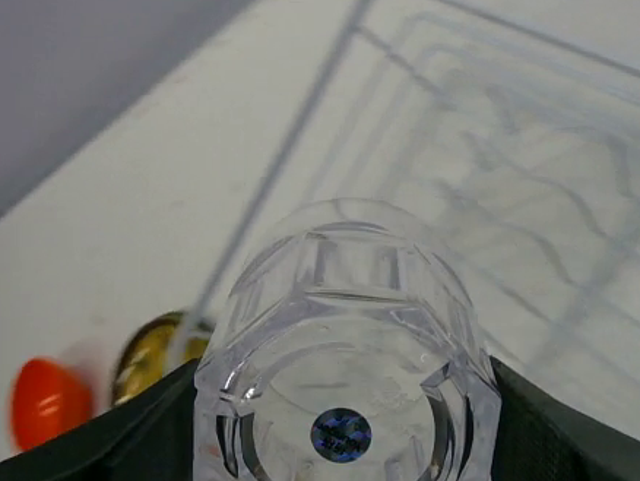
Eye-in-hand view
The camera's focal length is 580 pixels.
pixel <390, 190> camera distance ... 45.8 cm
camera depth of pixel <100, 127> ... 77.2 cm
Distance (pixel <390, 190>, pixel <259, 158>) ... 15.7 cm
